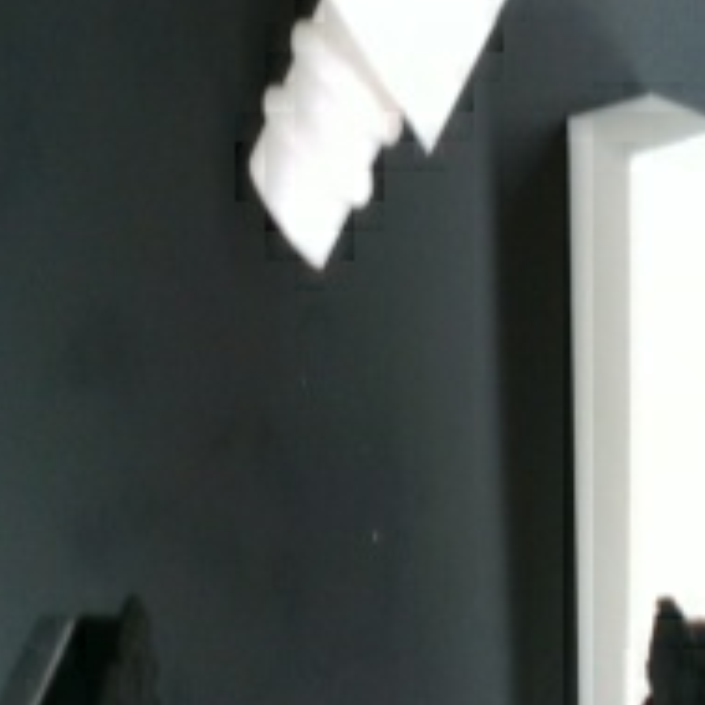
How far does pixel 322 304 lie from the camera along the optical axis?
0.477 ft

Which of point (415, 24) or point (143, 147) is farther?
point (143, 147)

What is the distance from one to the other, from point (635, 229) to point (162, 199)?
103 millimetres

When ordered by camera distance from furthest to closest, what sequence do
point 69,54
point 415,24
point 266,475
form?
point 266,475, point 69,54, point 415,24

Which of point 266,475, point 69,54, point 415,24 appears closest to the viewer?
point 415,24

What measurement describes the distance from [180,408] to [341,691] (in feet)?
0.209

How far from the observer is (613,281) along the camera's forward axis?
12.5 centimetres

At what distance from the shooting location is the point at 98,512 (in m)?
0.153

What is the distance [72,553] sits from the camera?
0.155 m

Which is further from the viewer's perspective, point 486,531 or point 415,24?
point 486,531

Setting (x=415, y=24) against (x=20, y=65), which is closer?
(x=415, y=24)

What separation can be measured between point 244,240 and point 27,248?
0.050 metres

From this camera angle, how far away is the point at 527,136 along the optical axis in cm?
14.0

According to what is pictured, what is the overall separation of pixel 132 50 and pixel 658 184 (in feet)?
0.366

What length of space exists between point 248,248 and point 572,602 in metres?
0.105

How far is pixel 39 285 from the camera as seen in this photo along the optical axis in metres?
0.141

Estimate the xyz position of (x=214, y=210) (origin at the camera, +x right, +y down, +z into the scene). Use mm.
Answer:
(-33, -19, 140)

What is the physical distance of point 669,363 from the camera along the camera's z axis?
12.2 cm

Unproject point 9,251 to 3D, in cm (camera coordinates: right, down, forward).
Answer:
(-8.0, -1.3, 13.9)

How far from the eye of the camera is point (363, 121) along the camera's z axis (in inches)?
4.46

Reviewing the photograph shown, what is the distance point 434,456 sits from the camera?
0.508ft

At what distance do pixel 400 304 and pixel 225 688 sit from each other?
7.8 centimetres

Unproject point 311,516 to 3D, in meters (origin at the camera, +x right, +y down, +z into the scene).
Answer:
(-0.011, 0.024, 0.156)
